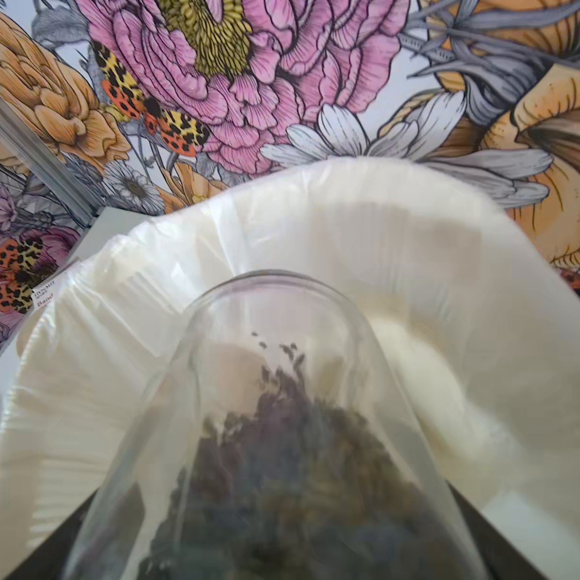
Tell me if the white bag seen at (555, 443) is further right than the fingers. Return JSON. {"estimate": true}
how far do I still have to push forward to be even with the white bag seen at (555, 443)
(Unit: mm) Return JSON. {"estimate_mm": 27}
